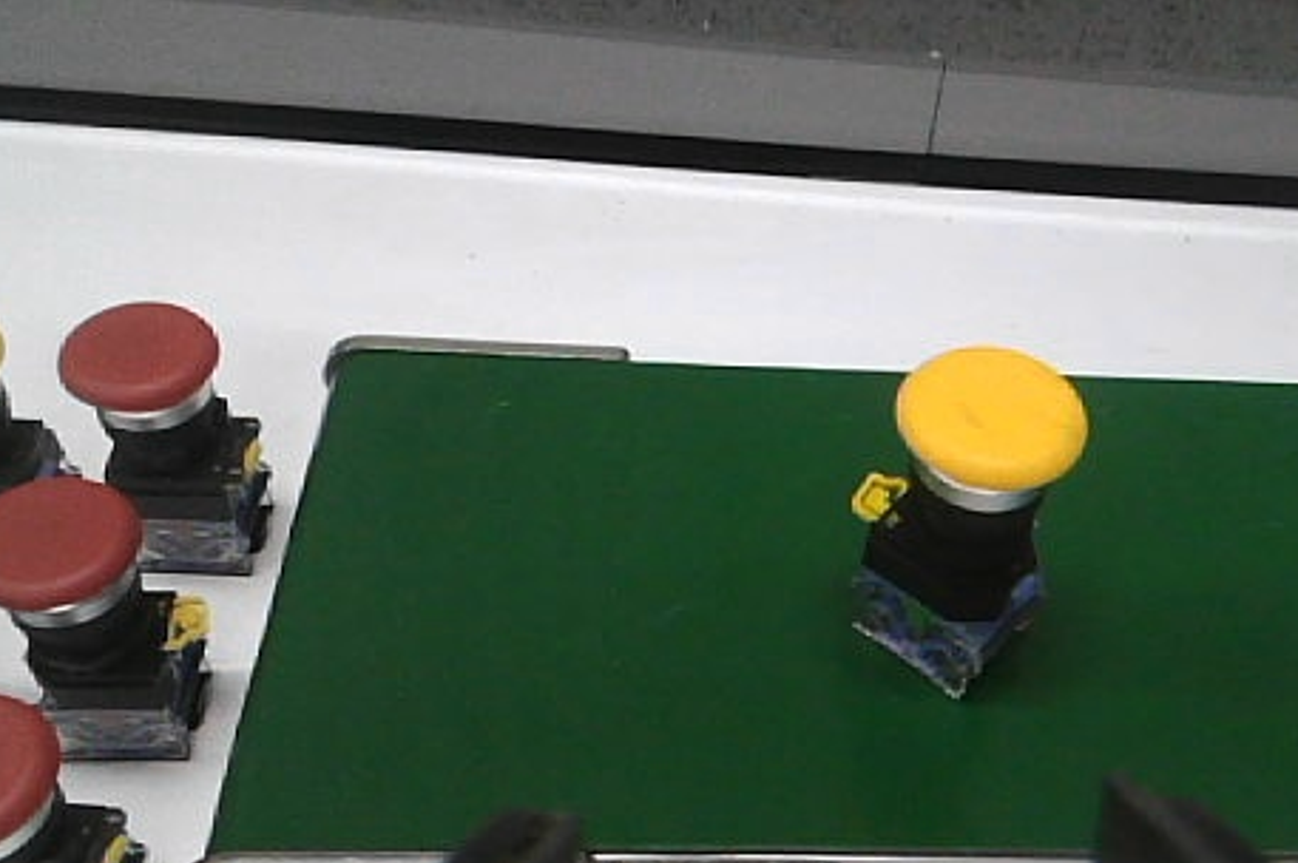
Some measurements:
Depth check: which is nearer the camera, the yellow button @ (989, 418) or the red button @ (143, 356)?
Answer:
Pretty sure it's the yellow button.
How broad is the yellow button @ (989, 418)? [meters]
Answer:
Something like 0.036m.
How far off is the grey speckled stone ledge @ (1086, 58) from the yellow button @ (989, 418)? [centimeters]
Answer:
Close to 30.3cm.
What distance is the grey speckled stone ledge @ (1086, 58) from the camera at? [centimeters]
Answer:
51.4cm from the camera.
